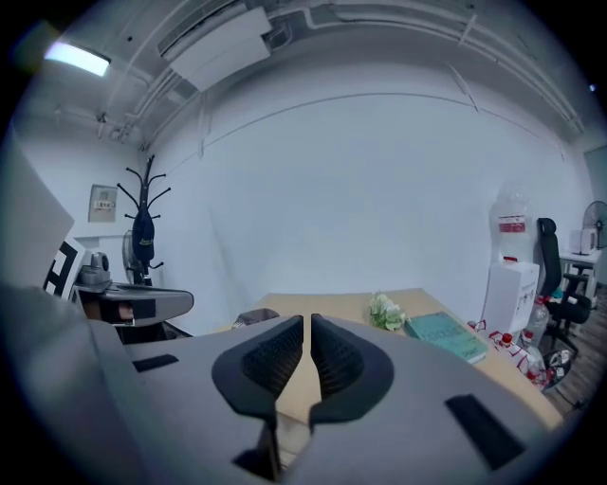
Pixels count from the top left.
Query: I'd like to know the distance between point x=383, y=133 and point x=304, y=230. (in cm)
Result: About 91.6cm
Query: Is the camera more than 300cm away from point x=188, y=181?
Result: No
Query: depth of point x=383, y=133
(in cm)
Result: About 81.1cm
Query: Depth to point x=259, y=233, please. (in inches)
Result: About 42.0in
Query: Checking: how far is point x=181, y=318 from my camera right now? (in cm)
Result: About 151.9cm
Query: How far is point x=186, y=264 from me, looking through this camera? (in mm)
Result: About 1343mm
